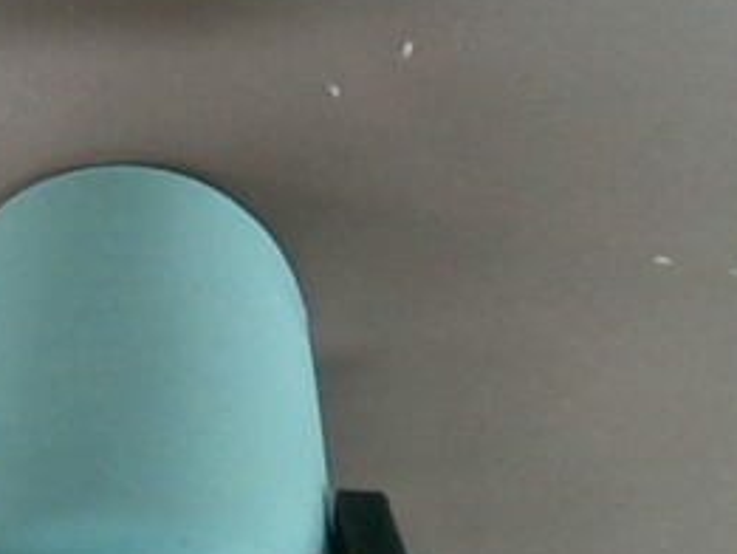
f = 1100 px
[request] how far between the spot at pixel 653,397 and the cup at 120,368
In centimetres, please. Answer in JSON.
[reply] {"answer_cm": 12.0}
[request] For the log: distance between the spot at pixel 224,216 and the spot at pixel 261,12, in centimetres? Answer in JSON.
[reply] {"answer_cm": 3.5}
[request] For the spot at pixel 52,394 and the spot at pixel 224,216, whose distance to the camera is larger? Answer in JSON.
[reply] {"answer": "spot at pixel 224,216"}
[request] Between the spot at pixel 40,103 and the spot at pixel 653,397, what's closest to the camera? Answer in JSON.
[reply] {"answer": "spot at pixel 40,103"}
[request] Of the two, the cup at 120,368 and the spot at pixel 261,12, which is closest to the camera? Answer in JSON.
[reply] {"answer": "cup at 120,368"}
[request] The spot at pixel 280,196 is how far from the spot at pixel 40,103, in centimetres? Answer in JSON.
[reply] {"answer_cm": 4.5}
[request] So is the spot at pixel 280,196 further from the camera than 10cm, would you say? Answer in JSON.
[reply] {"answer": true}
